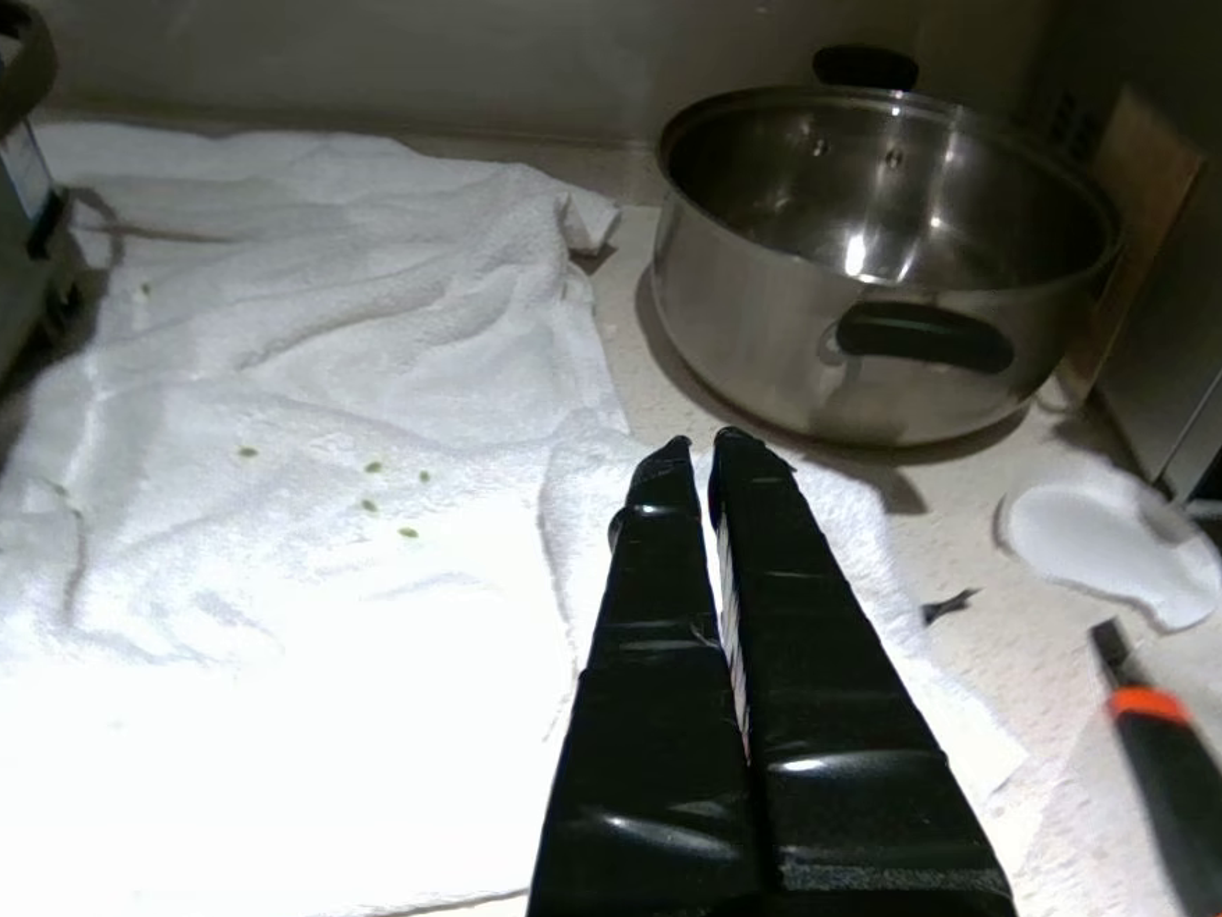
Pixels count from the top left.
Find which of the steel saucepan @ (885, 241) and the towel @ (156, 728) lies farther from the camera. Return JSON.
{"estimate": "steel saucepan"}

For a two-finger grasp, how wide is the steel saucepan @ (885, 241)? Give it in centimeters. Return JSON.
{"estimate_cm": 22.4}

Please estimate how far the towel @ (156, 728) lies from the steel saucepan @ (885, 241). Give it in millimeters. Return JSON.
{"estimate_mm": 499}

